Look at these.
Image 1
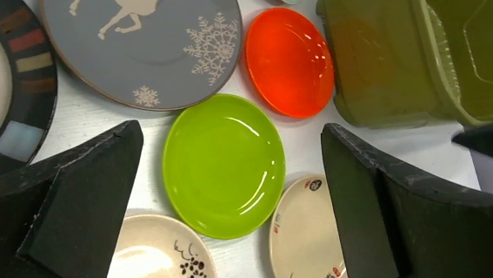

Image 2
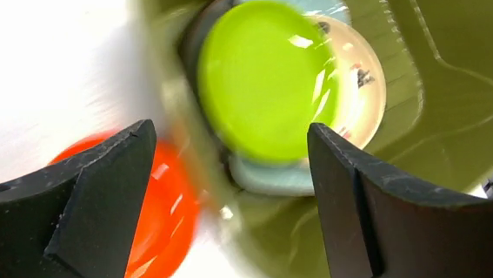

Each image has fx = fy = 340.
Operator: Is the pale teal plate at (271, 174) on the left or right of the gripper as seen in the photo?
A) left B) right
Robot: B) right
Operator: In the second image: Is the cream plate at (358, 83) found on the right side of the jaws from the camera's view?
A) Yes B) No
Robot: A) Yes
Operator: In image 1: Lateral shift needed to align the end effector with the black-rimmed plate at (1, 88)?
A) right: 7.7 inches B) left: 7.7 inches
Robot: B) left: 7.7 inches
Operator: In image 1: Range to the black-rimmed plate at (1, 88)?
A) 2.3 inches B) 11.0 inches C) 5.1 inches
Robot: B) 11.0 inches
